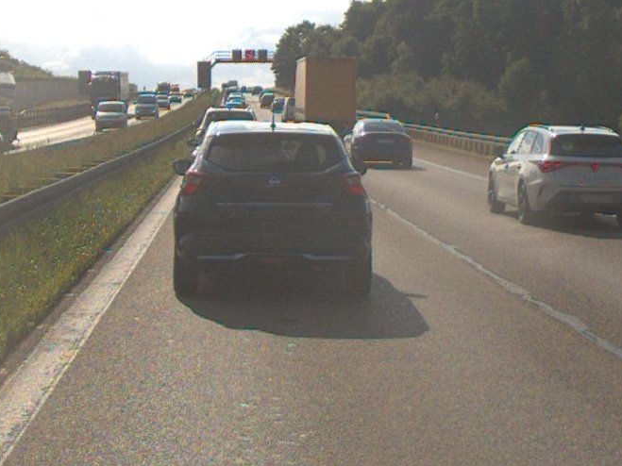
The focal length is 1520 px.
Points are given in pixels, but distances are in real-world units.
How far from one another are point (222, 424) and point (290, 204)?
17.2 ft

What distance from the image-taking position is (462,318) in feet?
39.5

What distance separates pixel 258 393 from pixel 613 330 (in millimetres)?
3722

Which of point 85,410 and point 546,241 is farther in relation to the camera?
point 546,241

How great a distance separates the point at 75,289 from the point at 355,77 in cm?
6263

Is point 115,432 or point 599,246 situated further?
point 599,246

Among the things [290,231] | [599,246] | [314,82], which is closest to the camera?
[290,231]

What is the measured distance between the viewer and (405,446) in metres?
7.31

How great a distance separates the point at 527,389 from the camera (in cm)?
880

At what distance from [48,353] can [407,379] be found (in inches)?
95.4

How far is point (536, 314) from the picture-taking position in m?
12.2

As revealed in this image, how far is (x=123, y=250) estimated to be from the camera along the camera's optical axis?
58.0 feet

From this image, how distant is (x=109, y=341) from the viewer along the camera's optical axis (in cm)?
1051

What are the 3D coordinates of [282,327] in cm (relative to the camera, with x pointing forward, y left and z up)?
(1126, 21, -66)

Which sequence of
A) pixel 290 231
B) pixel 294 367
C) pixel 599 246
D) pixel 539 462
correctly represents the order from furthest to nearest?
1. pixel 599 246
2. pixel 290 231
3. pixel 294 367
4. pixel 539 462

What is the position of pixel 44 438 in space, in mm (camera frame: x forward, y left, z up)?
(7309, 1263, -923)

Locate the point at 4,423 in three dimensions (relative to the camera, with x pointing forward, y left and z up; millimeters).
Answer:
(7774, 1546, -909)

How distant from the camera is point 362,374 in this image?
9.27 meters

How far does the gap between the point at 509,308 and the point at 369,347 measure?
8.42 ft

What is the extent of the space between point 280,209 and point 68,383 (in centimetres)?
421

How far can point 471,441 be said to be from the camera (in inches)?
295

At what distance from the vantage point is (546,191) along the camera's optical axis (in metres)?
22.3

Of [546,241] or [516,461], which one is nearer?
[516,461]
